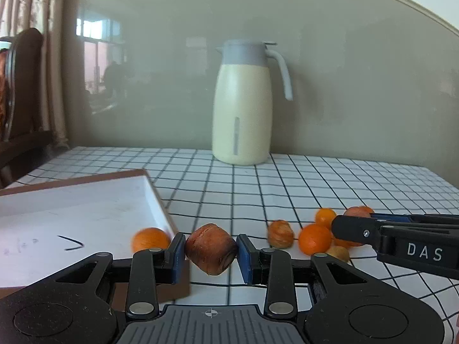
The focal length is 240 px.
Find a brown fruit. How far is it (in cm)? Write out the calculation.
Pixel: (281, 236)
Opposite edges: (267, 234), (294, 234)
Size in the image = 294 - 267 = 27 px
Physical size: about 3.1 cm
Depth = focal length * physical size / size in the image = 240 * 3.1 / 27 = 27.6 cm
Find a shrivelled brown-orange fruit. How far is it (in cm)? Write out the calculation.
Pixel: (210, 247)
Opposite edges: (195, 264), (227, 232)
Size in the image = sqrt((227 - 195)^2 + (264 - 232)^2) = 45 px
Physical size: about 2.7 cm
Depth = focal length * physical size / size in the image = 240 * 2.7 / 45 = 14.4 cm
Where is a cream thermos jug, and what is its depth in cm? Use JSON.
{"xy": [242, 101], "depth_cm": 45.9}
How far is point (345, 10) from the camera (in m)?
0.449
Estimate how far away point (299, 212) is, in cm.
33.6
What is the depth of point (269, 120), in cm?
50.0
